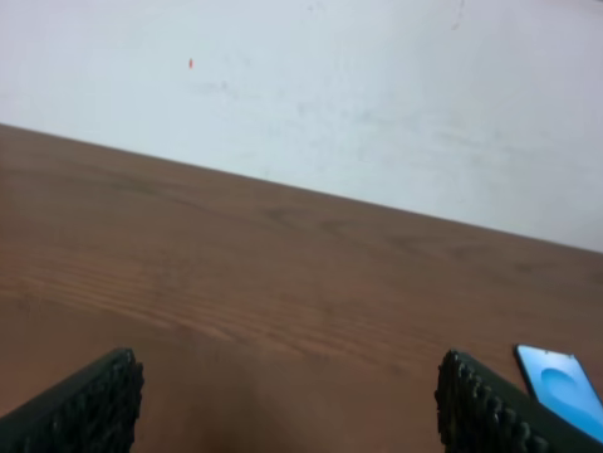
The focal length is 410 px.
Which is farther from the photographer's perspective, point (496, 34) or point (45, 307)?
point (496, 34)

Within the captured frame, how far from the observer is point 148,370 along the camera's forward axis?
0.361 m

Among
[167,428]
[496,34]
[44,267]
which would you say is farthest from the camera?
[496,34]

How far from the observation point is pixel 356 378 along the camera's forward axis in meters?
0.402

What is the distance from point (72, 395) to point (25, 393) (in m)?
0.328

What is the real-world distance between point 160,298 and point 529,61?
0.575 m

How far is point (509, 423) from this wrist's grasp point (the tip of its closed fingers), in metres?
0.046

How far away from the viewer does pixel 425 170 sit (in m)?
0.661

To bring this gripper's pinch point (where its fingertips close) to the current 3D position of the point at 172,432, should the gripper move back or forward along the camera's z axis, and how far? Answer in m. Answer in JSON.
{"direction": "forward", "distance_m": 0.226}

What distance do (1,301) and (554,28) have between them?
731 millimetres

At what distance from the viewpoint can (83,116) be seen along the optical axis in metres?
0.643

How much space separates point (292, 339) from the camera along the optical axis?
0.425 metres

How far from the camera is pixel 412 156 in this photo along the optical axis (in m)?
0.649

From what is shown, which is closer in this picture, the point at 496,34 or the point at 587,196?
the point at 496,34

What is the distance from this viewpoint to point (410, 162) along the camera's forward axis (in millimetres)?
656

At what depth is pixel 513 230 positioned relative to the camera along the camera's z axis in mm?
716

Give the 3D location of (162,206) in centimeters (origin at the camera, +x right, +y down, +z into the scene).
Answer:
(-19.4, -2.7, 56.7)

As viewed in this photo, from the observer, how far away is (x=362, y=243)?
0.594 meters

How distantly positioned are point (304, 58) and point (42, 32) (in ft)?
1.252

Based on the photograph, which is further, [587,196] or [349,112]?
[587,196]

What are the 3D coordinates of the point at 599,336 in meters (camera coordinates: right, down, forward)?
(0.386, 0.142, 0.530)

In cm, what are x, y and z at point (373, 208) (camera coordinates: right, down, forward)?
(12.0, -3.0, 68.3)

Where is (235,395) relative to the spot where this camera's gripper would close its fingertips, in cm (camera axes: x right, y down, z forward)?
(-5.6, 11.6, 26.3)

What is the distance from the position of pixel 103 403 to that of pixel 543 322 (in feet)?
1.898

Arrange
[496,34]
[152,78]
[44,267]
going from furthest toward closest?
[152,78], [496,34], [44,267]

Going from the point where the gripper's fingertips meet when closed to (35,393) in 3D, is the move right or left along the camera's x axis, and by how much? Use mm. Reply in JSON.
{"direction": "left", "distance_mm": 212}

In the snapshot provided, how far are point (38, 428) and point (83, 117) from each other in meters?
0.692
